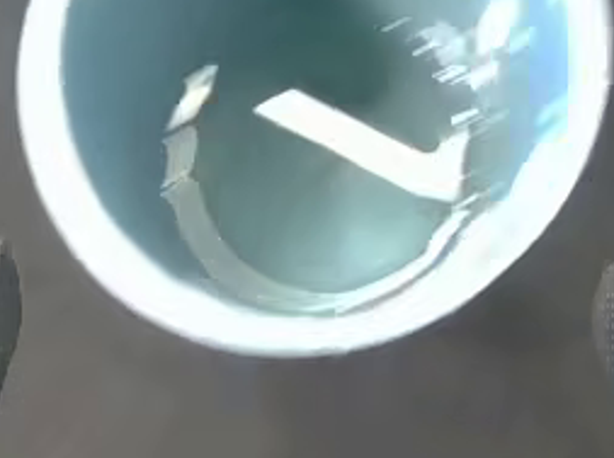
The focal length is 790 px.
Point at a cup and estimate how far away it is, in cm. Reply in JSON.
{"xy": [394, 163], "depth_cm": 19.0}
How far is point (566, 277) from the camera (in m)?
0.195
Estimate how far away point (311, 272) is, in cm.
19.3
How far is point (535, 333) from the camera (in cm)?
19.6
